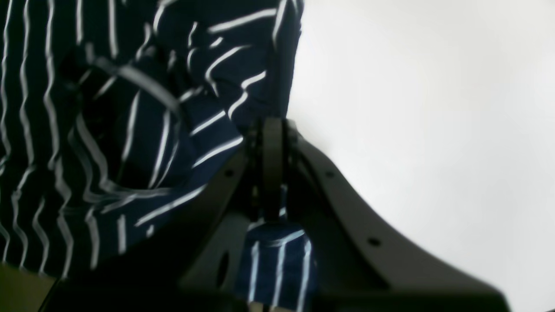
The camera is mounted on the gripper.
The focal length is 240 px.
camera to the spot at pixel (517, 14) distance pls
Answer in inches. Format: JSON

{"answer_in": 7.3}

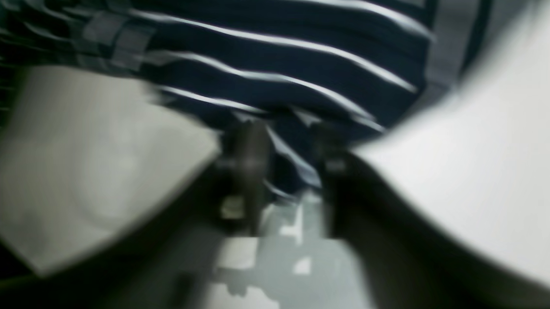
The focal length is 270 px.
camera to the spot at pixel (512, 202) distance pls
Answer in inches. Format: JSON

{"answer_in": 6.4}

